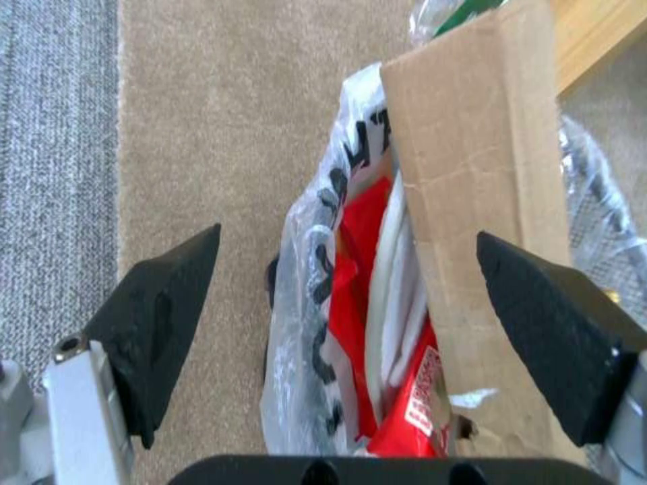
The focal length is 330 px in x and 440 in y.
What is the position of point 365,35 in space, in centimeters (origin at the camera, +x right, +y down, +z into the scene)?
(7.1, -25.8, 54.1)

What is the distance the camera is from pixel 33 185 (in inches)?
13.36

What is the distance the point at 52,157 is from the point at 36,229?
6.2 centimetres

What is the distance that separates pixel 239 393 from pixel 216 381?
0.087 ft

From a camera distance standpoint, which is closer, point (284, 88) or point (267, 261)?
point (267, 261)

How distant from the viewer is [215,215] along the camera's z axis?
0.391 m

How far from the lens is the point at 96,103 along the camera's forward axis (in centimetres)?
38.0

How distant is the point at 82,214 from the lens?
348 millimetres

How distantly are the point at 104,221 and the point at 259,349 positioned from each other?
199mm

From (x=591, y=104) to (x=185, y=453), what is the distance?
902mm

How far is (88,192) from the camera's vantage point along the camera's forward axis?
355mm

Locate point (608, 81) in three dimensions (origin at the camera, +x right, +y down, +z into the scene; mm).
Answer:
(666, -283, 756)

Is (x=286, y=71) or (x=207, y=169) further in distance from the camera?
(x=286, y=71)

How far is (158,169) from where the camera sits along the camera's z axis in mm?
382

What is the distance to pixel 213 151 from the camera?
409 millimetres

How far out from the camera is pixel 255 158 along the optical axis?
1.395 ft
